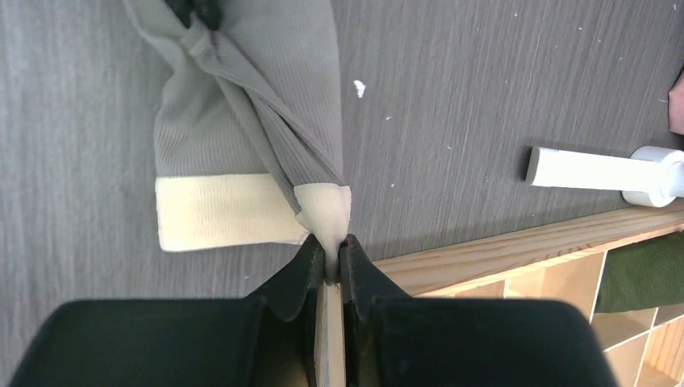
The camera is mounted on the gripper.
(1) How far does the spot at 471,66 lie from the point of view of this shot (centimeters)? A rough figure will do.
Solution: 24
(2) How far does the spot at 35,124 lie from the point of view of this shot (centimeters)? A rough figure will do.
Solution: 15
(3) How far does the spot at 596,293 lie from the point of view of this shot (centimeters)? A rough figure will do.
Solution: 28
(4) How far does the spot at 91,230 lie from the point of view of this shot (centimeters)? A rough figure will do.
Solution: 17
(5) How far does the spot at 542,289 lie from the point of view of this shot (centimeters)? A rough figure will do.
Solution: 32
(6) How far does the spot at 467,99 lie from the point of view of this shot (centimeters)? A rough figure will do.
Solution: 24
